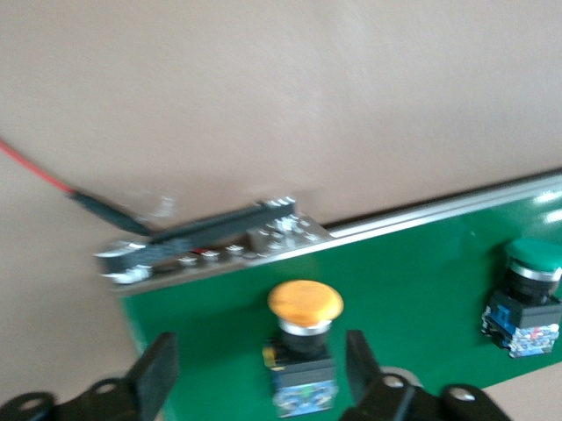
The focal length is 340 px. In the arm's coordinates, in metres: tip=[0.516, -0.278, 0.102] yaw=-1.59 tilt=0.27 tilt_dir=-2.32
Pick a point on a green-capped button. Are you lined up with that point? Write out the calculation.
Green-capped button: pixel (537, 254)
Going straight down, the gripper lands at: (251, 295)
Error right in the picture: about 0.191 m
Error up in the picture: about 0.014 m
Picture right, in the arm's axes = (cos(yaw), sin(yaw)) = (cos(-1.59), sin(-1.59)) = (-0.019, -1.000)
Picture up, in the arm's axes = (-sin(yaw), cos(yaw)) = (1.000, -0.019)
Move = error right * picture right + error up * picture up = 0.191 * (-0.019, -1.000) + 0.014 * (1.000, -0.019) = (0.010, -0.191) m
Target = tip + move = (0.516, -0.278) + (0.010, -0.191) = (0.526, -0.469) m
Length of the move = sqrt(0.010^2 + (-0.191)^2) = 0.191 m
Lined up (within 0.02 m)? 0.191 >= 0.02, so no
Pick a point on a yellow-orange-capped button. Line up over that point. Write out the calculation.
Yellow-orange-capped button: pixel (305, 303)
Going straight down, the gripper lands at: (251, 295)
Error right in the picture: about 0.031 m
Error up in the picture: about -0.001 m
Picture right, in the arm's axes = (cos(yaw), sin(yaw)) = (cos(-1.59), sin(-1.59)) = (-0.019, -1.000)
Picture up, in the arm's axes = (-sin(yaw), cos(yaw)) = (1.000, -0.019)
Move = error right * picture right + error up * picture up = 0.031 * (-0.019, -1.000) + (-0.001) * (1.000, -0.019) = (-0.002, -0.031) m
Target = tip + move = (0.516, -0.278) + (-0.002, -0.031) = (0.514, -0.309) m
Length of the move = sqrt((-0.002)^2 + (-0.031)^2) = 0.031 m
Lined up already (within 0.02 m)? 0.031 >= 0.02, so no
